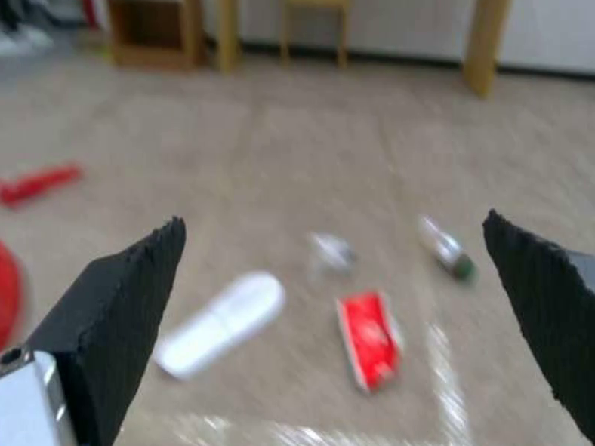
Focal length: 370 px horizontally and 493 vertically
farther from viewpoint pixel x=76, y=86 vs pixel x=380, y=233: pixel x=76, y=86
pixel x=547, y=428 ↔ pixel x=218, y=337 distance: 0.60 m
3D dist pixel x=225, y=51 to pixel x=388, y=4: 0.99 m
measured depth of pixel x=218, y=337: 0.71 m
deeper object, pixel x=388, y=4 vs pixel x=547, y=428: pixel x=388, y=4
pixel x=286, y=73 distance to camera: 2.02 m
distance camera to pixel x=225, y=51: 1.95 m
